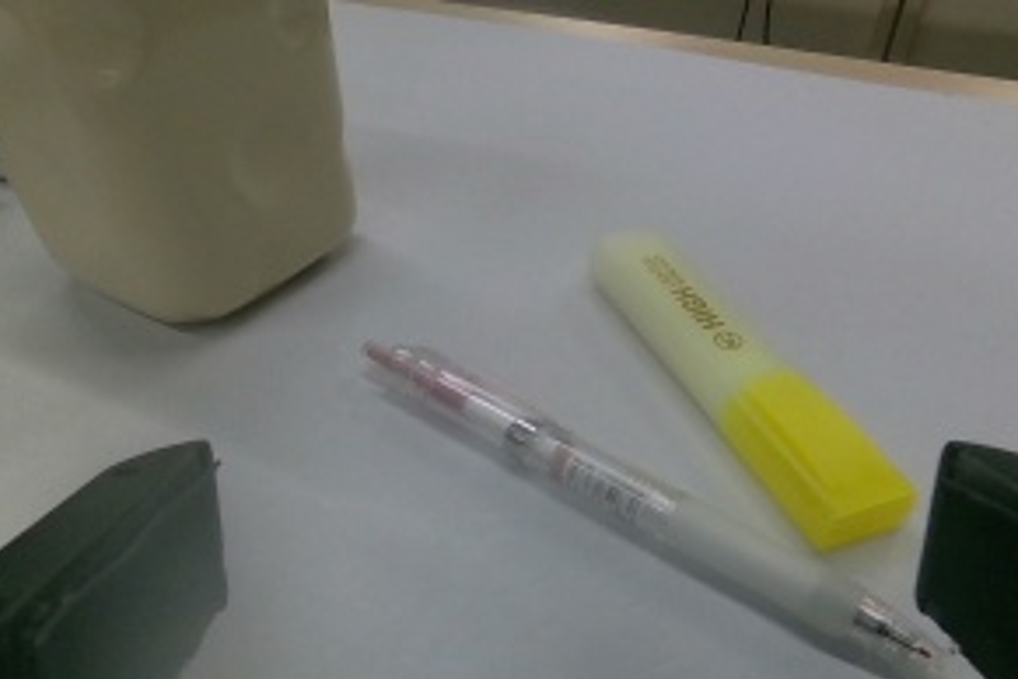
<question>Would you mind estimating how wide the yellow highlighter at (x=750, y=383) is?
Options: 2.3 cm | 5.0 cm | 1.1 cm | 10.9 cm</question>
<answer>2.3 cm</answer>
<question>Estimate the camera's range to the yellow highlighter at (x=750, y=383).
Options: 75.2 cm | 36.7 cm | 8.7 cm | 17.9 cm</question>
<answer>17.9 cm</answer>
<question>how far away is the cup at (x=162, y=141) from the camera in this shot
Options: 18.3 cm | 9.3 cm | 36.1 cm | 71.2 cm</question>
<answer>18.3 cm</answer>
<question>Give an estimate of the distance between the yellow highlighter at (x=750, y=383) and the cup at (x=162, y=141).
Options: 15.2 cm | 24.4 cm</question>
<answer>15.2 cm</answer>
